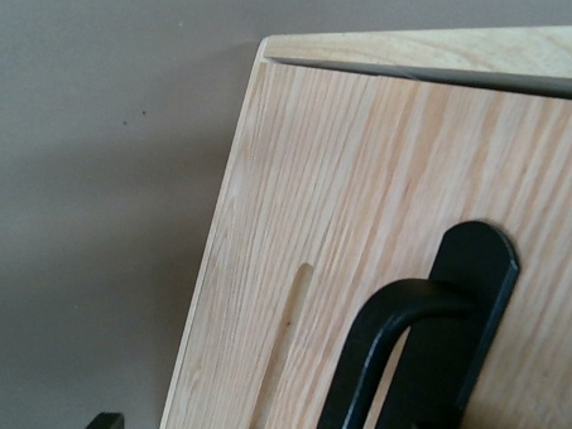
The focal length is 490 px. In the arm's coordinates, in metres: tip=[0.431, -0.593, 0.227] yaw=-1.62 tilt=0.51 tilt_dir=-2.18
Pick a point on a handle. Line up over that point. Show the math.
Handle: at (397, 411)
Where the gripper would land: (146, 198)
Error right in the picture ≈ 0.037 m
Error up in the picture ≈ -0.002 m
Picture right, in the arm's axes = (cos(yaw), sin(yaw)) = (cos(-1.62), sin(-1.62)) = (-0.049, -0.999)
Picture up, in the arm's axes = (-sin(yaw), cos(yaw)) = (0.999, -0.049)
Move = error right · picture right + error up · picture up = 0.037 · (-0.049, -0.999) + (-0.002) · (0.999, -0.049) = (-0.004, -0.037) m
Goal = tip + move = (0.431, -0.593) + (-0.004, -0.037) = (0.427, -0.630) m
Distance to move = √((-0.004)² + (-0.037)²) = 0.037 m
Lined up to begin with (within 0.02 m)? 0.037 ≥ 0.02, so no
